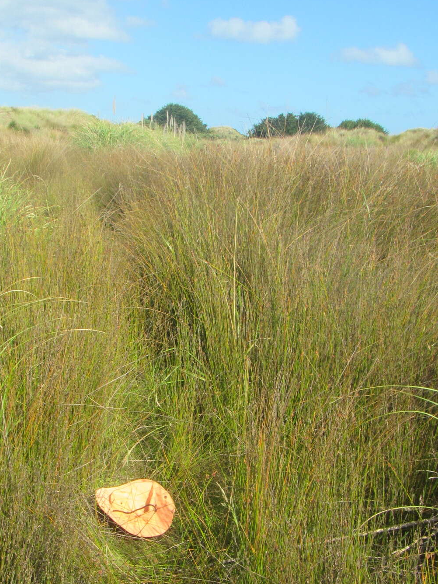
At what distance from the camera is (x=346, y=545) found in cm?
139

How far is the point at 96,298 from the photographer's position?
10.0ft

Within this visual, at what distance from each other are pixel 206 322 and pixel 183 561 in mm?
1182

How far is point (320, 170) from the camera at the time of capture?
468 cm

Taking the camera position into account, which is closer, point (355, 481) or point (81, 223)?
point (355, 481)

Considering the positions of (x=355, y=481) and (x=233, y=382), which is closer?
(x=355, y=481)

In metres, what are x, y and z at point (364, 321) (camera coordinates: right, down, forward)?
(0.64, 0.13, 2.50)

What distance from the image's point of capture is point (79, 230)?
3793mm

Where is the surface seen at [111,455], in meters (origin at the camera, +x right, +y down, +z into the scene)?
(-0.46, 0.71, 2.32)

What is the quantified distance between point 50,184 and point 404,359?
4585 mm

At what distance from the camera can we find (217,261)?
2.99 m

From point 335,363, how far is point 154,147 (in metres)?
6.96

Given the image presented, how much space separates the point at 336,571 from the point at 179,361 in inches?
61.3

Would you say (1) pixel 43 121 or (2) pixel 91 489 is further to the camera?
(1) pixel 43 121

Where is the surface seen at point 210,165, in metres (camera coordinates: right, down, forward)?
(-0.08, -1.04, 4.80)

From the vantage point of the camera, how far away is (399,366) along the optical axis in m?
2.31

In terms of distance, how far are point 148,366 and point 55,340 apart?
749mm

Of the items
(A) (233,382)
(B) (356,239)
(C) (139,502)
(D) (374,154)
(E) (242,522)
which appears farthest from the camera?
(D) (374,154)

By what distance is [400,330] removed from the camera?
8.04ft

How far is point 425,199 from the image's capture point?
4399mm

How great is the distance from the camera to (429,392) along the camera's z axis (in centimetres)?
220

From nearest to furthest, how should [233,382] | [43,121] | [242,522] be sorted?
[242,522] → [233,382] → [43,121]

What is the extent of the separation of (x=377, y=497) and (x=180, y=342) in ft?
4.24
